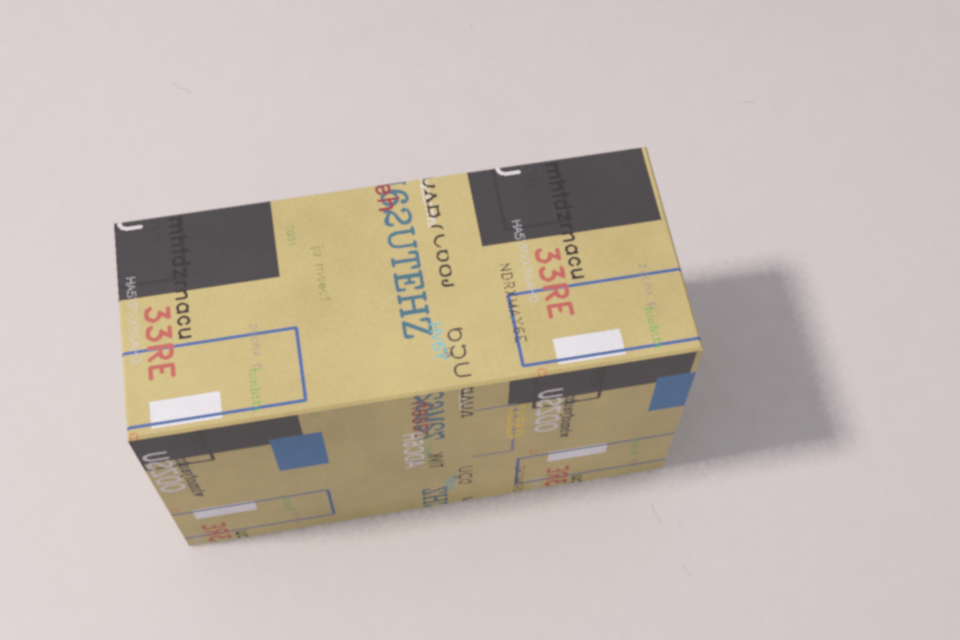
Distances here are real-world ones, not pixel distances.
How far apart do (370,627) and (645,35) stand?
0.835 ft

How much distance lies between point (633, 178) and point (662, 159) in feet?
0.379

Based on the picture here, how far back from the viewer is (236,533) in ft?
1.421

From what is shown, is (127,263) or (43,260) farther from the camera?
(43,260)

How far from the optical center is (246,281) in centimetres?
37.8

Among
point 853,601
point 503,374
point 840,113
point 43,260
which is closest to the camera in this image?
point 503,374

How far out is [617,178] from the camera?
395 millimetres

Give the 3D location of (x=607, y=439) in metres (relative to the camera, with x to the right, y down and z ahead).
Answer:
(0.039, 0.037, 0.417)

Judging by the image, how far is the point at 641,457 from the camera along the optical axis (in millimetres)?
437

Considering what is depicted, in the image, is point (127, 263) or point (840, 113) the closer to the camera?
point (127, 263)

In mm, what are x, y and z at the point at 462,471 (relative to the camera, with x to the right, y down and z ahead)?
(-5, 47, 420)

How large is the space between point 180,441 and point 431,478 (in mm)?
88

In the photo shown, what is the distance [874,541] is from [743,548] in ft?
0.140

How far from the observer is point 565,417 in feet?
1.298

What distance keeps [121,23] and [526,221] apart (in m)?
0.230

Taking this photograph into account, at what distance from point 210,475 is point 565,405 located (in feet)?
0.339

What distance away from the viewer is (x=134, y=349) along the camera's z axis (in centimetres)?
36.8

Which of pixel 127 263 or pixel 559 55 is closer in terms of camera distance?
pixel 127 263

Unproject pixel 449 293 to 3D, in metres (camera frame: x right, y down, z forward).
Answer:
(-0.008, -0.007, 0.377)

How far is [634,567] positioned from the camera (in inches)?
17.11

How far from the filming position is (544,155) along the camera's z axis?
0.507 metres

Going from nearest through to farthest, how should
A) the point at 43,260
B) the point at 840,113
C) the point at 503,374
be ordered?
the point at 503,374 → the point at 43,260 → the point at 840,113

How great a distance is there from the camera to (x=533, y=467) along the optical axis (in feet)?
1.403
